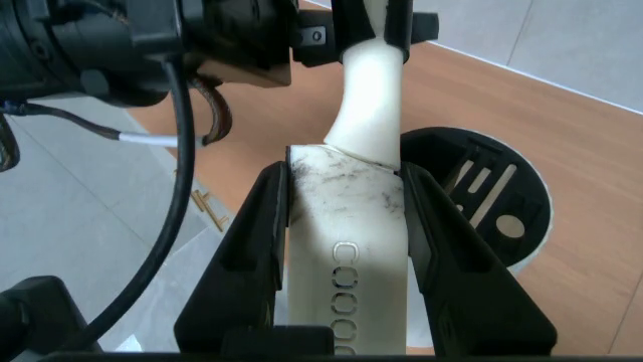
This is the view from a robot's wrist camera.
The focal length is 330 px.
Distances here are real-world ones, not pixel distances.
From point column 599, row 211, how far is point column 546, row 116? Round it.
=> about 0.22 meters
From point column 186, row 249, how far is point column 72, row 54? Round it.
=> about 1.40 meters
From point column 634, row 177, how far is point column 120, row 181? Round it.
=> about 1.24 meters
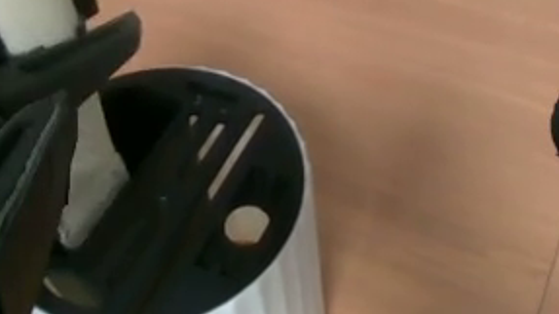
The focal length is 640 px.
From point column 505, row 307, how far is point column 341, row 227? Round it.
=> about 0.13 meters
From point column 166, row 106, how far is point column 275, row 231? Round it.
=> about 0.09 meters
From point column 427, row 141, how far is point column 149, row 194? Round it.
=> about 0.33 meters
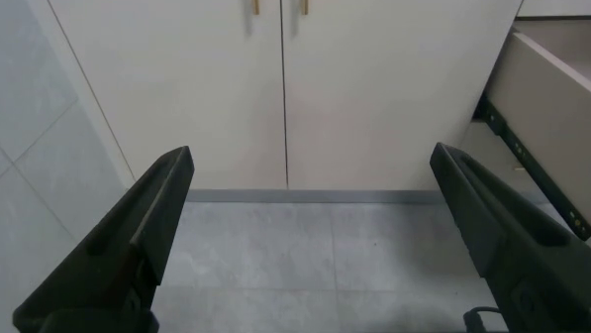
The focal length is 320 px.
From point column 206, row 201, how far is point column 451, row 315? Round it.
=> about 0.74 meters
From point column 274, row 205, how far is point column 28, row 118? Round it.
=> about 0.64 meters
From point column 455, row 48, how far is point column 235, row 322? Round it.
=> about 0.75 meters
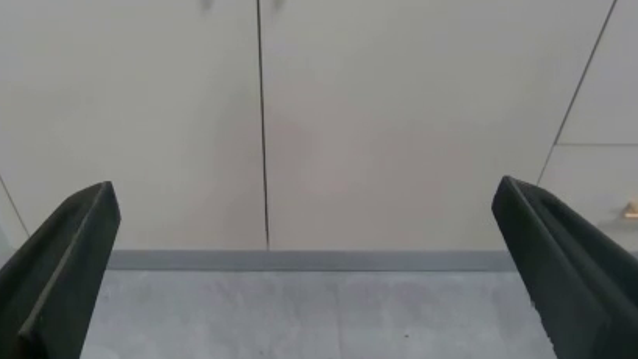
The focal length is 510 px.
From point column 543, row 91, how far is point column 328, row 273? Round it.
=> about 0.50 meters
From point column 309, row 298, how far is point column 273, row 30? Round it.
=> about 0.52 meters
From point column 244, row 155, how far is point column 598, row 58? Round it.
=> about 0.49 meters
